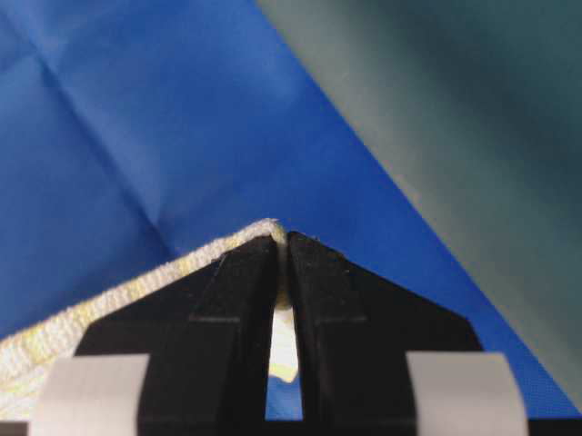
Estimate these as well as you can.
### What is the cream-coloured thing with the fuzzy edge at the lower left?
It looks like a piece of soft cloth, such as a towel.

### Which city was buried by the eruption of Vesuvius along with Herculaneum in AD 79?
Pompeii

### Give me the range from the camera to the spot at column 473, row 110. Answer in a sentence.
The estimated depth of the spot at column 473, row 110 from the camera is 12.9 inches.

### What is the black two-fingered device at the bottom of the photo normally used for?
It is used for grasping and holding objects.

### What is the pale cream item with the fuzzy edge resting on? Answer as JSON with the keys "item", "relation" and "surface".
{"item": "pale cream item", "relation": "on", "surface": "creased blue sheet"}

